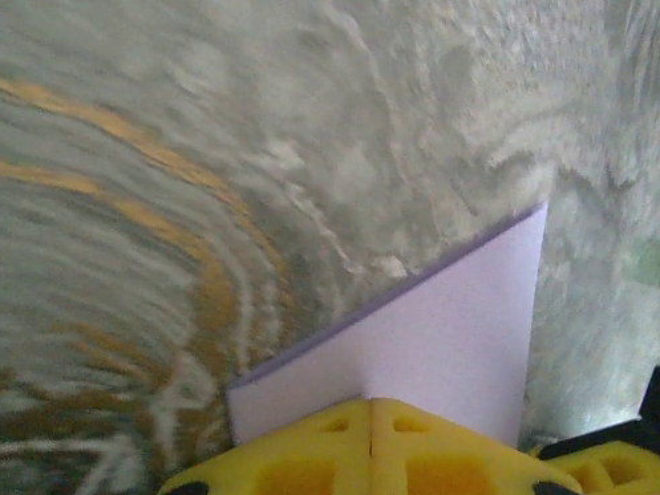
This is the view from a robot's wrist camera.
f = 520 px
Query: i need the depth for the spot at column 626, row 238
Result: It's roughly 8.1 inches from the lens.
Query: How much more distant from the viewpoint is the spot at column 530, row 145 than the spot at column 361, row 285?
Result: That's about 1.3 inches.
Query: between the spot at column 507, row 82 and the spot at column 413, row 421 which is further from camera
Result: The spot at column 507, row 82 sits farther back.
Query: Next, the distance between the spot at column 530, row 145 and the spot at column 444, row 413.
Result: Close to 2.6 inches.
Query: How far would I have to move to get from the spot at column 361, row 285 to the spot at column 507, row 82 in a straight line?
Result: Close to 2.1 inches.
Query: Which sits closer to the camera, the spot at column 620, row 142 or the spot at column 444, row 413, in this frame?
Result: Closer: the spot at column 444, row 413
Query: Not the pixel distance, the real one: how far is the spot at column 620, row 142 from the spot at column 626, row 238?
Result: I'd say 2.1 inches.
